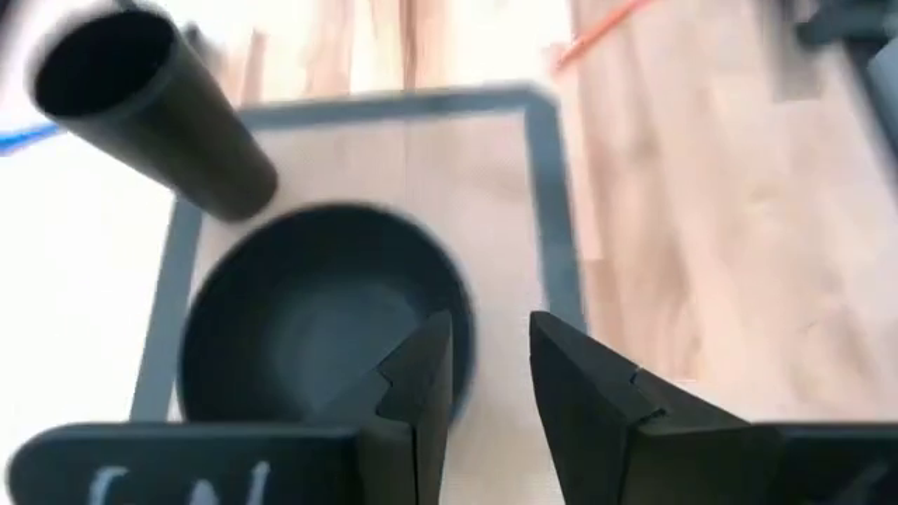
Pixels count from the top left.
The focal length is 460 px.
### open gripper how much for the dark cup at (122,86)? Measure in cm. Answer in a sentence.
The physical width of the dark cup at (122,86) comes out to 6.9cm.

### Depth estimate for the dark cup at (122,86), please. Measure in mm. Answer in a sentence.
In this image, the depth of the dark cup at (122,86) is roughly 257mm.

